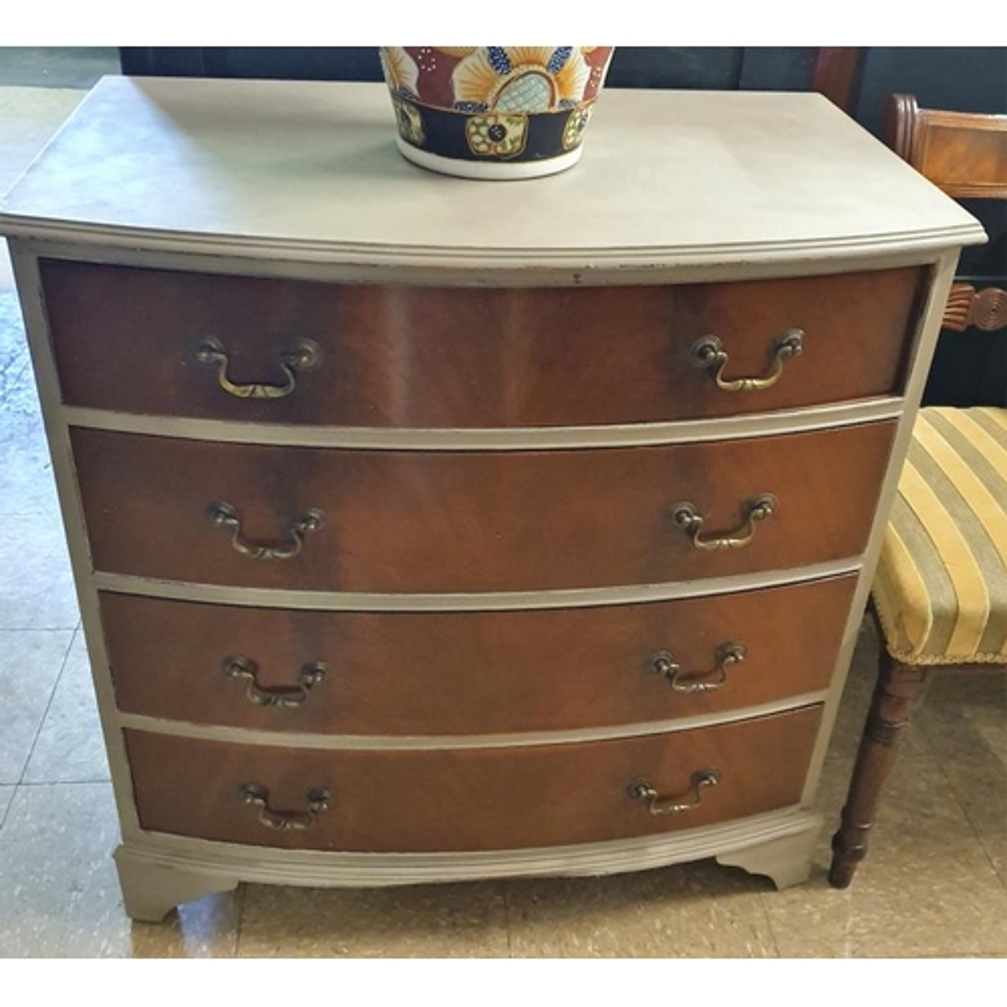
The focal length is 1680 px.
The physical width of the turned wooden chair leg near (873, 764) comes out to 0.04 m.
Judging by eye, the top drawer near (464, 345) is 1.48 m from the camera.
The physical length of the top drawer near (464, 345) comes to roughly 0.75 m.
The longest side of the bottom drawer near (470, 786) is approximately 0.70 m.
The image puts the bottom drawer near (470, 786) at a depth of 1.76 m.
